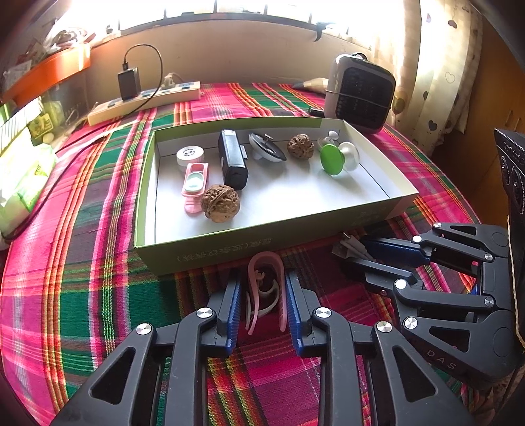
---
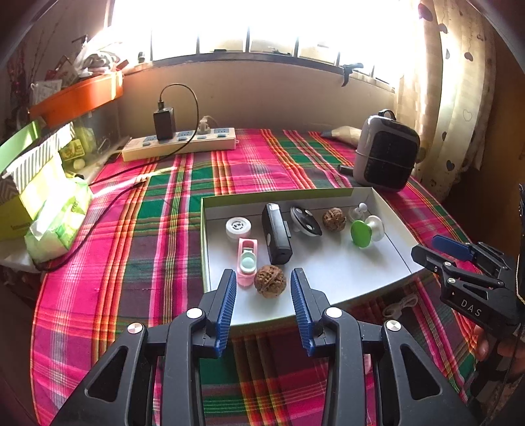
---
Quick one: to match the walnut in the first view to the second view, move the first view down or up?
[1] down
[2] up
[1] down
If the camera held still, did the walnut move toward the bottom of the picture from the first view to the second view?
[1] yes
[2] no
[1] yes
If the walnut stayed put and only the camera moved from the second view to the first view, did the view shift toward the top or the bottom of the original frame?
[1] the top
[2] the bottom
[2] the bottom
